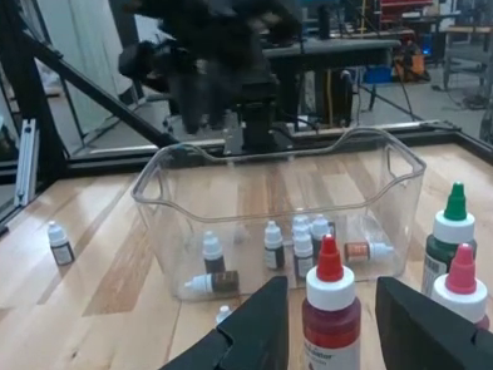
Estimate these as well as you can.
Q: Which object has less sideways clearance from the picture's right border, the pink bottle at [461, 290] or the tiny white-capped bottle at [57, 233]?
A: The pink bottle
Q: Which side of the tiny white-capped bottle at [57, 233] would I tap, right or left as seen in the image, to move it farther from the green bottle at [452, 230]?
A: Right
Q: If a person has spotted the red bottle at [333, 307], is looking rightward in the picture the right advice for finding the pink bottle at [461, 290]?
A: Yes
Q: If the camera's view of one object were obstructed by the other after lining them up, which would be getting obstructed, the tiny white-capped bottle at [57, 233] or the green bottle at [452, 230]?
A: The tiny white-capped bottle
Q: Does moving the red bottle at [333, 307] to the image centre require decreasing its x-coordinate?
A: Yes
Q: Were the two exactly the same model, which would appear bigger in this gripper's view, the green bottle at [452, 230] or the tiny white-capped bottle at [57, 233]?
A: The green bottle
